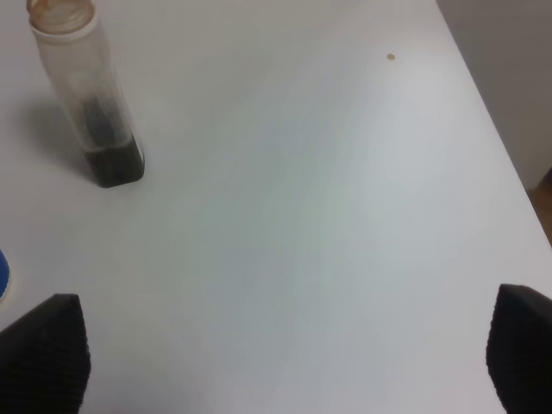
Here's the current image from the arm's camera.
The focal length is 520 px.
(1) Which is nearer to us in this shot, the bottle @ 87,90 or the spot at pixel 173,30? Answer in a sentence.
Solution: Looking at the bottle @ 87,90 and the spot at pixel 173,30, the camera sits closer to the bottle @ 87,90.
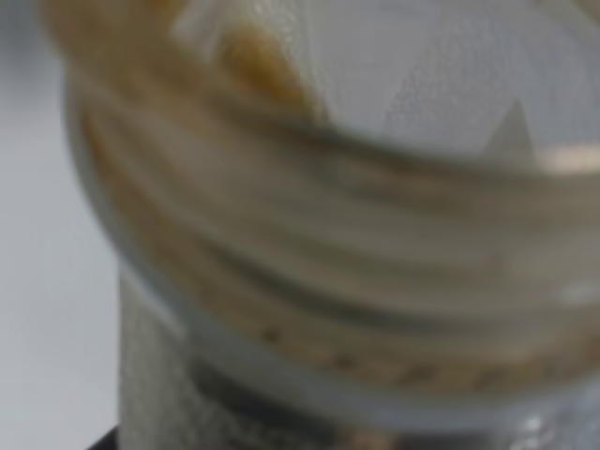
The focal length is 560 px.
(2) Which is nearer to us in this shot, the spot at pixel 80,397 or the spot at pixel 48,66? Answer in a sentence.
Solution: Looking at the spot at pixel 80,397 and the spot at pixel 48,66, the camera sits closer to the spot at pixel 48,66.
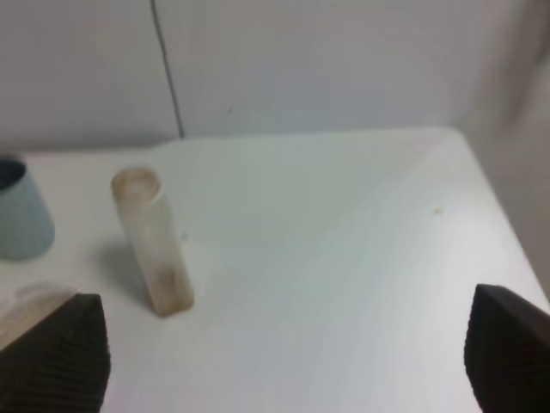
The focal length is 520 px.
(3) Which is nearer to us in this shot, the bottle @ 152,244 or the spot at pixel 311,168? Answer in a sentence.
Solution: Looking at the bottle @ 152,244 and the spot at pixel 311,168, the camera sits closer to the bottle @ 152,244.
